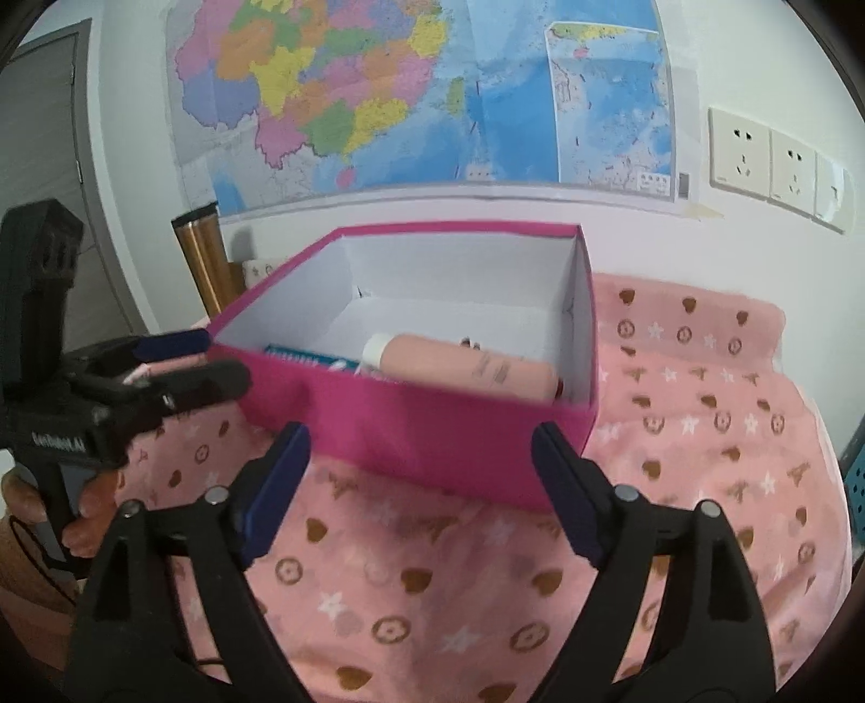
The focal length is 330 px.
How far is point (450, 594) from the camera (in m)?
0.150
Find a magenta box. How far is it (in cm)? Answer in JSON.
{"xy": [512, 286], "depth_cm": 36.1}
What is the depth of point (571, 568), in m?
0.147
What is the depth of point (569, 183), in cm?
29.7
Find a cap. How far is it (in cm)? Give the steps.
Position in the image: (373, 347)
Opposite edges: (368, 366), (382, 333)
Apparent size = √((382 - 368)² + (366 - 333)²) = 36 px
Real size ≈ 3.3 cm
Distance from the camera = focal length · real size / apparent size = 330 · 3.3 / 36 = 30.2 cm
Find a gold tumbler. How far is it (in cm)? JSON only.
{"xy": [217, 279], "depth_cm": 47.0}
